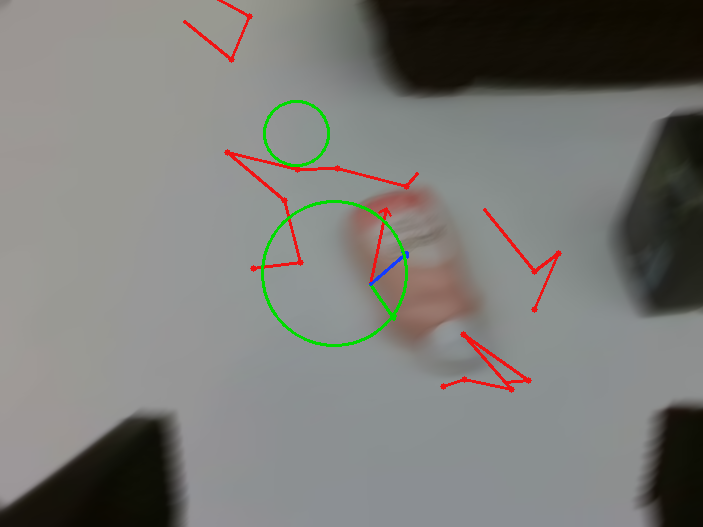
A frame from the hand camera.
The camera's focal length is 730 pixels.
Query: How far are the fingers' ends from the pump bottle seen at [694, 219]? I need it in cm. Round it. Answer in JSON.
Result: {"result_cm": 27}
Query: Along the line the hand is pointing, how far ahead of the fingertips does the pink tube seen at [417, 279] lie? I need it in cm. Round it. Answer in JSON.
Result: {"result_cm": 26}
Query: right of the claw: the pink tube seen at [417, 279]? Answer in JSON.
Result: {"result": true}
